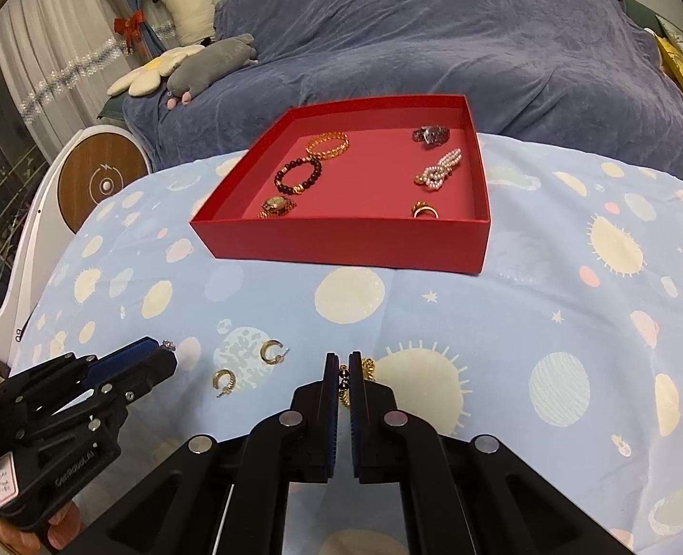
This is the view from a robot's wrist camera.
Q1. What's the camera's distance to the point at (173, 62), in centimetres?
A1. 84.2 cm

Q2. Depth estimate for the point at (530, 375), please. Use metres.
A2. 0.144 m

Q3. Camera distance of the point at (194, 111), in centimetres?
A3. 86.5 cm

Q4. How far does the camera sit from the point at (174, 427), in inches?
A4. 6.7 in

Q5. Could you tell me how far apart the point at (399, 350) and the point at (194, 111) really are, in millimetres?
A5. 1118 mm

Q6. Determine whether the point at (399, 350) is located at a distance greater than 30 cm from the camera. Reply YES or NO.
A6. NO

